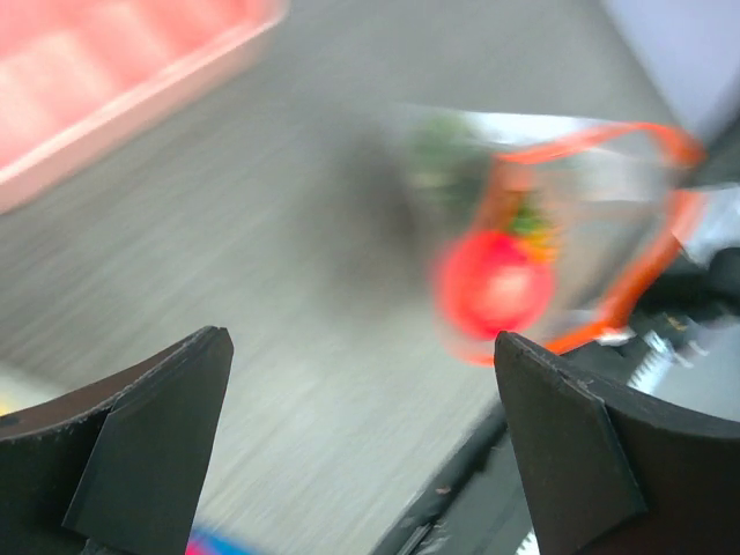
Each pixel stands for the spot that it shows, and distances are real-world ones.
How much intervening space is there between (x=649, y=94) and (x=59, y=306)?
79.7 centimetres

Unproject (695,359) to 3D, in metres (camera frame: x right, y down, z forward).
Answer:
(0.475, 0.116, 0.658)

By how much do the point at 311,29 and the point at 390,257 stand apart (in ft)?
0.86

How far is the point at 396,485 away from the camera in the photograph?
478 mm

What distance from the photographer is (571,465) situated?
0.307 ft

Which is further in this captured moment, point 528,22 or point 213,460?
point 528,22

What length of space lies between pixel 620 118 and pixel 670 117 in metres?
0.11

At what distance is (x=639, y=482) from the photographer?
7.1 cm

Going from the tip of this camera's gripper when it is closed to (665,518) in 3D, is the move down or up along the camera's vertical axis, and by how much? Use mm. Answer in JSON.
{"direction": "down", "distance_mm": 17}

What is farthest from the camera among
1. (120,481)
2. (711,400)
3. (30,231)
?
(711,400)

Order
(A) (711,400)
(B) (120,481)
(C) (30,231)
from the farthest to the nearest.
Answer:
(A) (711,400) > (C) (30,231) > (B) (120,481)

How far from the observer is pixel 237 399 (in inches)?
16.87

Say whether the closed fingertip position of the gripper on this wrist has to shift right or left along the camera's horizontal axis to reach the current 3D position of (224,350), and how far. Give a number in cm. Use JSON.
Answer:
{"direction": "left", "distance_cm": 4.3}

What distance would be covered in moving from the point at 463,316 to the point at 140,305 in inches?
11.19

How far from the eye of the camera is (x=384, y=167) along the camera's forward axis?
50.4cm

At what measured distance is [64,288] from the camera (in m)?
0.39

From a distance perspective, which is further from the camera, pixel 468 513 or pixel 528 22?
pixel 528 22

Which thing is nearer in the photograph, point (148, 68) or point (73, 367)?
point (73, 367)

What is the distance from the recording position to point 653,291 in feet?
1.96

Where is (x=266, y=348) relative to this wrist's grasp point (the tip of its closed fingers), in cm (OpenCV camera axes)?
(-9.8, 4.8, 29.2)

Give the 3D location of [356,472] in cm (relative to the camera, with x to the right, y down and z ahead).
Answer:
(-1.5, 19.7, 46.4)

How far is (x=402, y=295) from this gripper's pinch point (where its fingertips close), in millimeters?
351

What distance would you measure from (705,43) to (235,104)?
666 mm

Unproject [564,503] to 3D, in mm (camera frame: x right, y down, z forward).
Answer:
(42, 48, 97)

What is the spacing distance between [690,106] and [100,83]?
802mm

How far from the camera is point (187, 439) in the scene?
4.45 inches

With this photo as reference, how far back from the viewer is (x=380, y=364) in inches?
19.00
